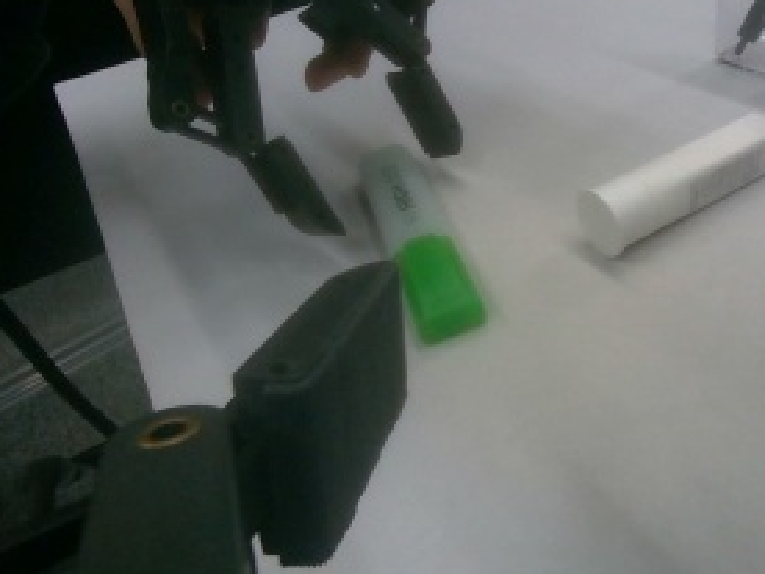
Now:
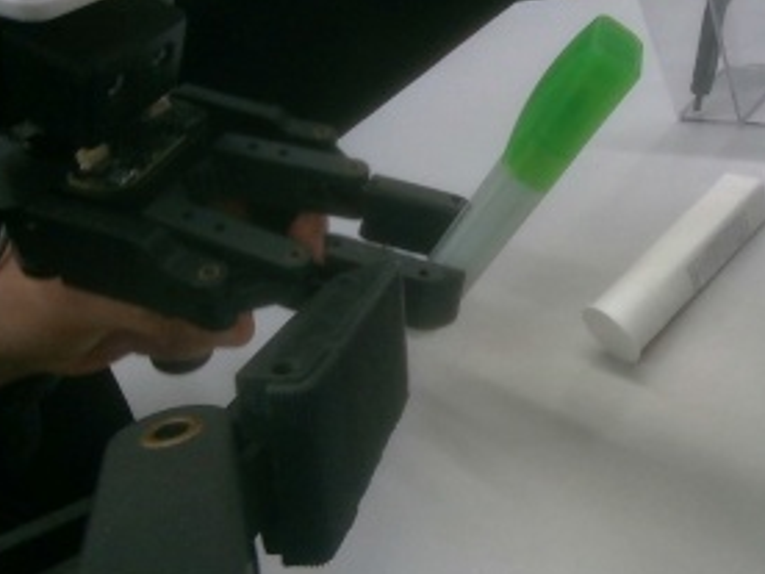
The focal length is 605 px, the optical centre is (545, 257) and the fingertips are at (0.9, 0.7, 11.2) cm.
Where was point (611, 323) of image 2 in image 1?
[606, 211]
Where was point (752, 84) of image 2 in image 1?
out of view
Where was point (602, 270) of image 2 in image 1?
[611, 160]
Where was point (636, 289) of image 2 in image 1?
[638, 189]
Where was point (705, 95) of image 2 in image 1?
[750, 42]
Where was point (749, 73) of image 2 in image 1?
out of view
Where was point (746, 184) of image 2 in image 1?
out of view
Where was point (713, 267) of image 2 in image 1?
[714, 194]
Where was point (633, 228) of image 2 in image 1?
[648, 136]
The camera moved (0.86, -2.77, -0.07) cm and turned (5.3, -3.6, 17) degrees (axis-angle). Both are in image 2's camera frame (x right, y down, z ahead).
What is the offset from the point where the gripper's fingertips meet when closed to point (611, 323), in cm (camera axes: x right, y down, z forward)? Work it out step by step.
Same point in image 1: (606, 211)
Lens distortion: small
Corrected for the turn = (606, 211) rotated by (-5.3, 3.6, -17) degrees = (636, 245)
Shift in y = 245 − 323 = -78 px
Pixels from centre = 245 − 257 = -12 px
Depth = (focal length × move down − pixels from centre × move ahead) ÷ shift = (605 × (-2.77) − (-12) × (-0.07)) ÷ (-78) = (-1675.85 − 0.84) ÷ (-78) = -1676.69 ÷ (-78) = 21.5 cm
Right of the camera = (x − centre x) × depth ÷ focal length = (611 − 545) × 21.5 ÷ 605 = 2.3 cm
Down from the camera = (y − centre y) × depth ÷ focal length = (323 − 257) × 21.5 ÷ 605 = 2.3 cm
From the fingertips = (right, down, depth) − fingertips = (2.3, 2.3, 21.5) − (0.9, 0.7, 11.2) = (1.4, 1.6, 10.3) cm
Between the fingers? no
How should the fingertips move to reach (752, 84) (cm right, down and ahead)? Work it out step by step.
Same point in image 1: out of view, so can't triangulate
Estimated depth ≈ 28.7 cm
Right of the camera = (x − centre x) × depth ÷ focal length = (752 − 545) × 28.7 ÷ 605 = 9.8 cm
Down from the camera = (y − centre y) × depth ÷ focal length = (84 − 257) × 28.7 ÷ 605 = -8.2 cm
From the fingertips = (right, down, depth) − fingertips = (9.8, -8.2, 28.7) − (0.9, 0.7, 11.2) = (8.9, -8.9, 17.5) cm
Between the fingers? no
